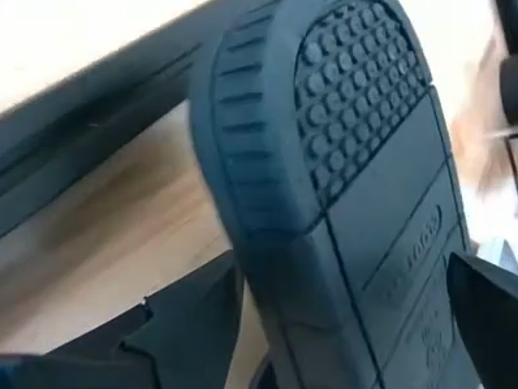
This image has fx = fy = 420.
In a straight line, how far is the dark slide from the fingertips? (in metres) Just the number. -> 0.042
